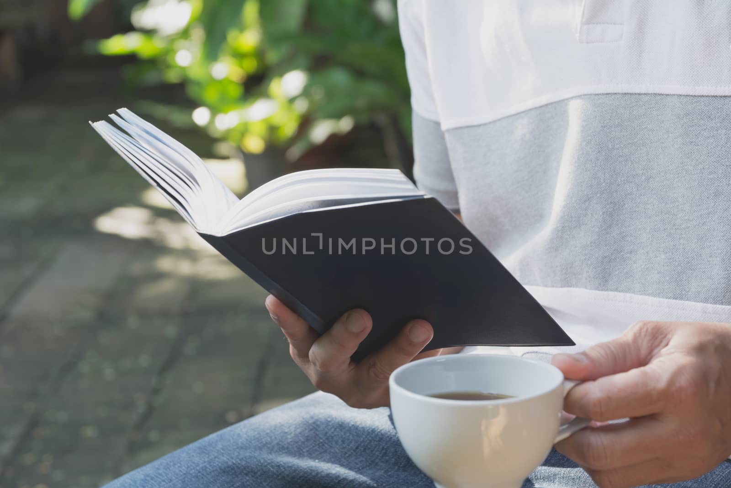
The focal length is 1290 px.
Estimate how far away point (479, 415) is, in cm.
56.8
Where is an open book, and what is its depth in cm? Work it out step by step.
Position in the image: (344, 247)
Endpoints: (96, 126), (571, 342)
Size in pixels = √((571 - 96)² + (342 - 126)²) = 522 px
True size ≈ 26.0 cm
Distance from the camera = focal length · true size / size in pixels = 1290 · 26.0 / 522 = 64.3 cm
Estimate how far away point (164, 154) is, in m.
0.701
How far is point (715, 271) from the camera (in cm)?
71.8
